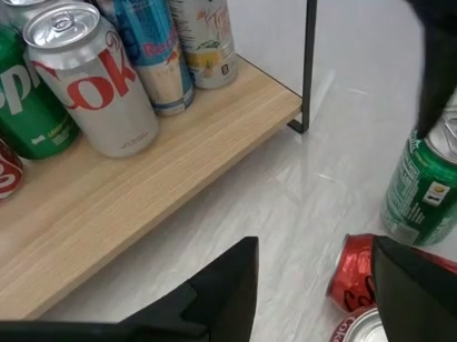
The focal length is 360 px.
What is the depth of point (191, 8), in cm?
30.2
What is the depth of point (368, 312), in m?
0.173
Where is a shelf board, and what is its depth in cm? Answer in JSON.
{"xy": [3, 258], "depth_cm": 29.2}
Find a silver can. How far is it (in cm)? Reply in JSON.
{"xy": [75, 47], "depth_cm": 24.4}
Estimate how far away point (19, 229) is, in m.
0.306
